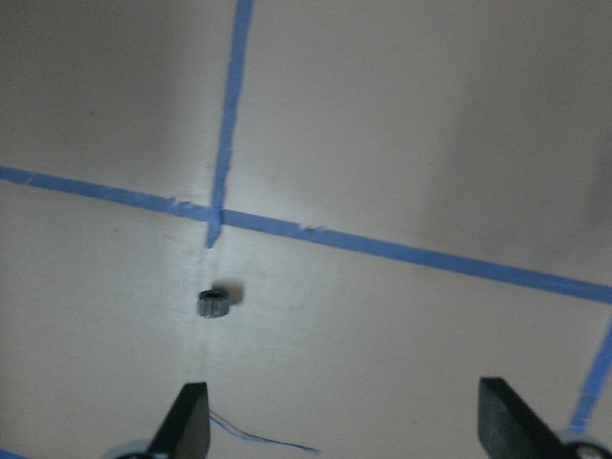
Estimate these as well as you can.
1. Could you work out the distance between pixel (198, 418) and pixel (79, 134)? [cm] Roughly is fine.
Around 23 cm
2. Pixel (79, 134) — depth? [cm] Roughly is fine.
Around 29 cm
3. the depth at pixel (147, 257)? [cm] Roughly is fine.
Around 30 cm
